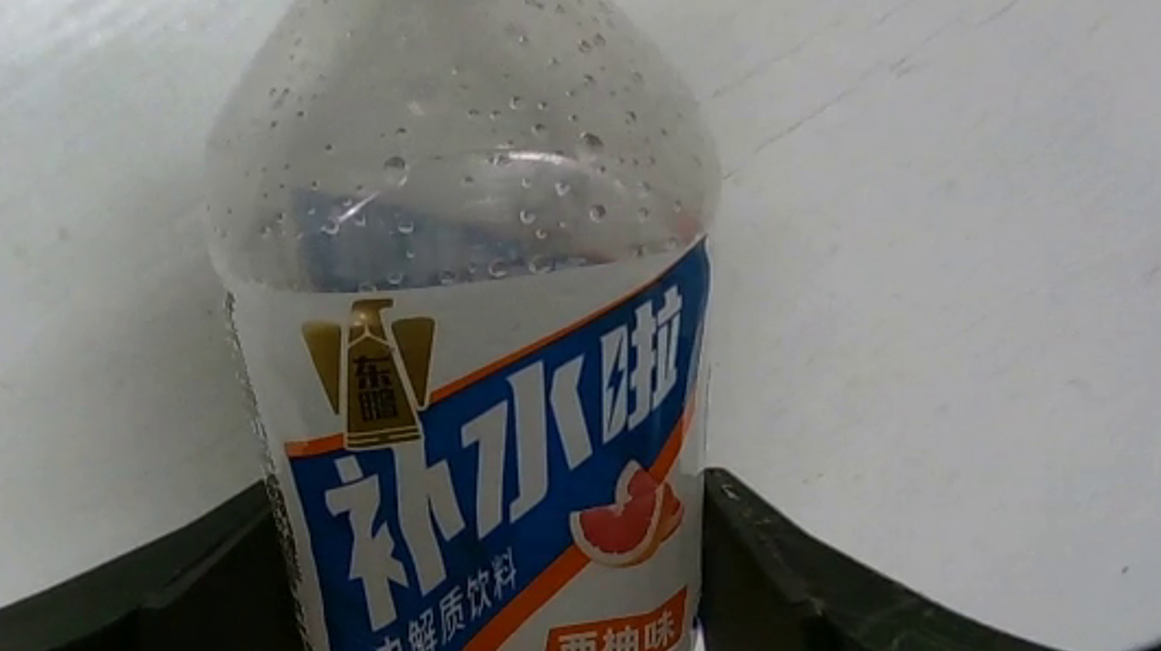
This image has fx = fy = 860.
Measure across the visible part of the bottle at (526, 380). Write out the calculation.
True span: about 5.7 cm
Edges: (248, 380), (698, 380)
Span in pixels = 698 - 248 = 450 px
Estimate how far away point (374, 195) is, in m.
0.097
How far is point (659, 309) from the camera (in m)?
0.102
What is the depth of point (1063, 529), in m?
0.247
